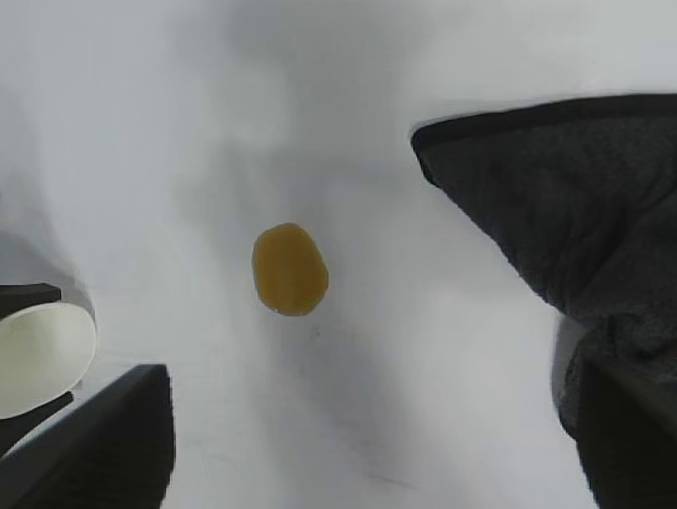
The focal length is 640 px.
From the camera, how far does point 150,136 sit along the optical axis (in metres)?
0.328

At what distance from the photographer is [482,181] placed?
0.246m

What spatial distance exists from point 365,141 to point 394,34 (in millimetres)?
47

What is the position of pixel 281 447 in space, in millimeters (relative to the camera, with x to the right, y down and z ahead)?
(-26, 90, 304)

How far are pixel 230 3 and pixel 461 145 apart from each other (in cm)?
13.5

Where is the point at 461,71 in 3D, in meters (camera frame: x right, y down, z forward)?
(0.050, -0.074, 0.259)

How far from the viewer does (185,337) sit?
0.325 m

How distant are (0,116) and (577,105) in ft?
1.012

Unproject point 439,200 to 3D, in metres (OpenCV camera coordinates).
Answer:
(0.042, -0.023, 0.266)

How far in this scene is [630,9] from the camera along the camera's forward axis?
23.1 cm

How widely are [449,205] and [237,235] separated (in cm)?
10.5

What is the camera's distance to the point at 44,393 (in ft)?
1.076

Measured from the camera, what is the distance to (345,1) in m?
0.280

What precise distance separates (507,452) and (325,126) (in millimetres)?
158

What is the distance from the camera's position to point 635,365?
0.677ft

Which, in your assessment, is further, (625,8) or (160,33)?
(160,33)

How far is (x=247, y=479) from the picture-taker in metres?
0.312

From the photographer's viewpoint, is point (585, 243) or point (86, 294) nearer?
point (585, 243)

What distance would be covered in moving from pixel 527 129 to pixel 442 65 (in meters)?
0.046

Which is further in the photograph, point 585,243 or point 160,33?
point 160,33

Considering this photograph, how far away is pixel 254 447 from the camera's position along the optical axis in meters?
0.310
